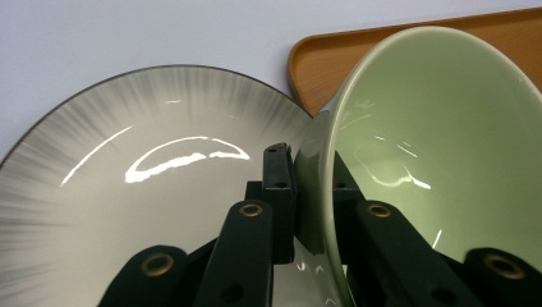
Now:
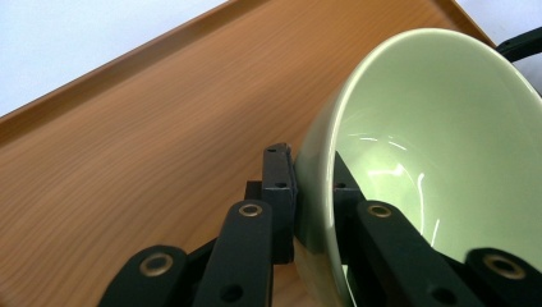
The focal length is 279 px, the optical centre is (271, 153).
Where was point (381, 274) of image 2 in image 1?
on the gripper
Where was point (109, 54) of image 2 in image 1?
[376, 24]
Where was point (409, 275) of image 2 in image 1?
on the gripper
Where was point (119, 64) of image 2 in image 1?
[389, 30]
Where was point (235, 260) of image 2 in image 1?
on the gripper
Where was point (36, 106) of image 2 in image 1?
[348, 34]
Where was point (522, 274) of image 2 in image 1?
on the gripper
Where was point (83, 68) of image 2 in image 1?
[363, 26]
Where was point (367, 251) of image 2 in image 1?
on the gripper
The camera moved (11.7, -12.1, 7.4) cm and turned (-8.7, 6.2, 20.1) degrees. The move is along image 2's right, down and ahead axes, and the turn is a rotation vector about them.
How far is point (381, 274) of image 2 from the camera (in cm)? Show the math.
In image 1: it moves with the camera, so can't triangulate
Depth ≈ 5.6 cm
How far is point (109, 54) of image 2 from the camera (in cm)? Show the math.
In image 1: (376, 24)
Lens distortion: small
Corrected for the turn = (376, 24) rotated by (8.7, -6.2, -20.1) degrees = (291, -53)
Shift in x = 291 - 109 = 182 px
Pixels from centre = 291 - 271 = 20 px
Depth = (focal length * move right - pixels from centre * move ahead) / shift = (279 * 11.7 - 20 * 7.4) / 182 = (3264.3 - 148) / 182 = 3116.3 / 182 = 17.1 cm
